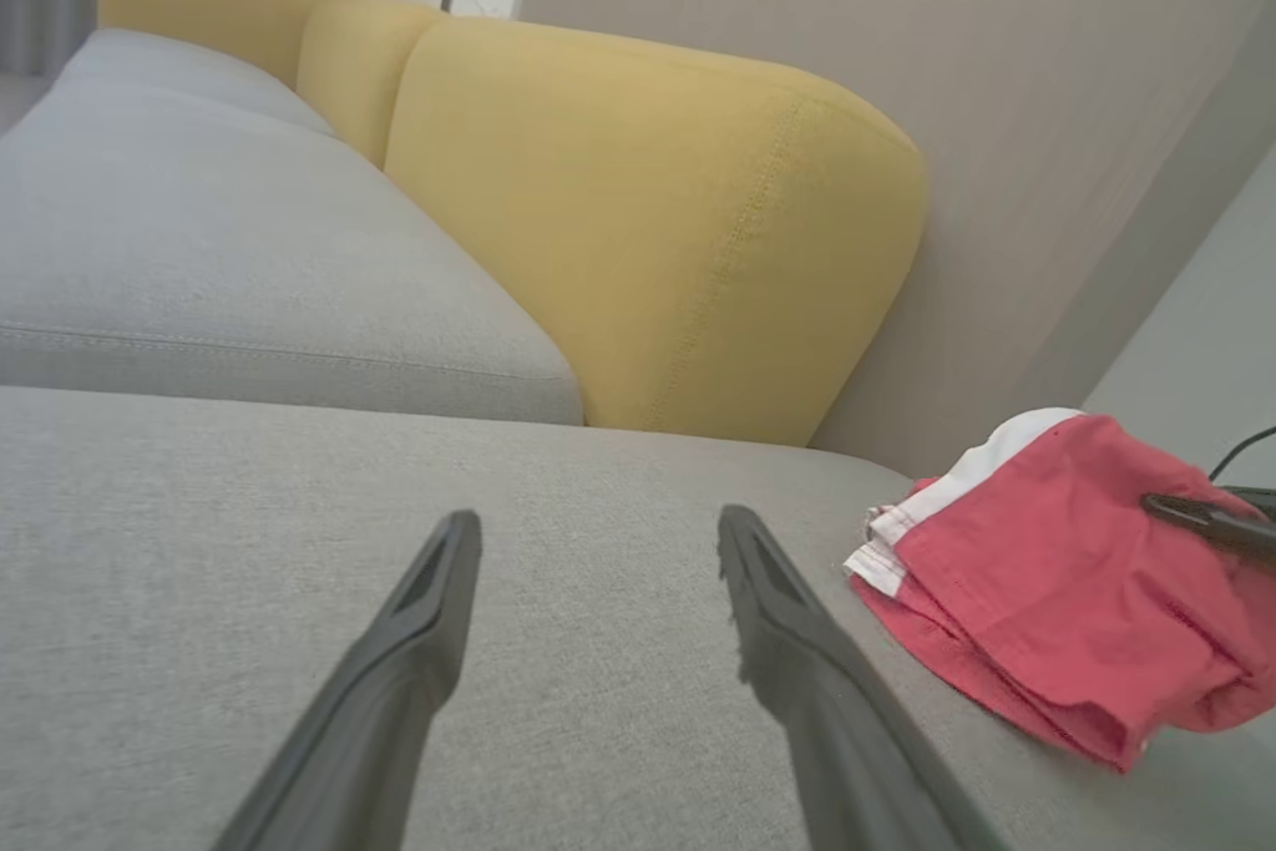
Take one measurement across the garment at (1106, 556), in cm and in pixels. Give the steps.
Physical span ≈ 16.0 cm
Endpoints: (1004, 718), (1172, 454)
Apparent span = √((1172 − 1004)² + (718 − 454)²) = 313 px
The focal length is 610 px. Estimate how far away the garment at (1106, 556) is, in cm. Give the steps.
Distance from the camera = focal length × physical span ÷ apparent span = 610 × 16.0 ÷ 313 = 31.2 cm
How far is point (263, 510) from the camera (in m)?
0.241
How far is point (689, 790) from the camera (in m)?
0.196
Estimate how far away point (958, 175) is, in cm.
69.2
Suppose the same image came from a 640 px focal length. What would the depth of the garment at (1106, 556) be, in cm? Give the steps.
Distance from the camera = focal length × physical span ÷ apparent span = 640 × 16.0 ÷ 313 = 32.7 cm
